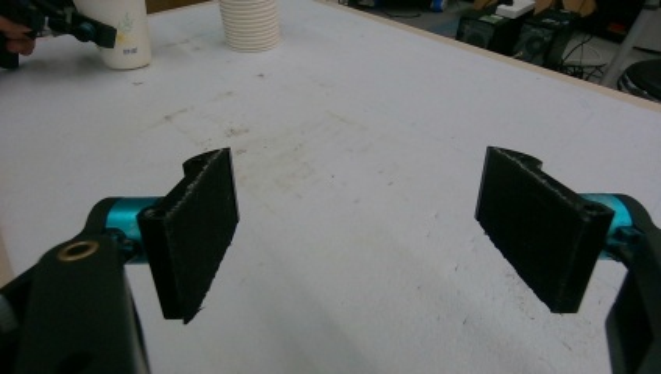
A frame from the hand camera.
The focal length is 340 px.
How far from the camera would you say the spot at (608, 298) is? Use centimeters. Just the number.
18.9
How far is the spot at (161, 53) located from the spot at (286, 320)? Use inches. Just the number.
15.8
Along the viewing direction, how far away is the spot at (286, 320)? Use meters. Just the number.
0.179
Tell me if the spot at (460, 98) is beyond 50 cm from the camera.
no
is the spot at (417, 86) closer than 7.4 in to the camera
no
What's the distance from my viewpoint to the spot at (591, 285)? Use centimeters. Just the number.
19.5
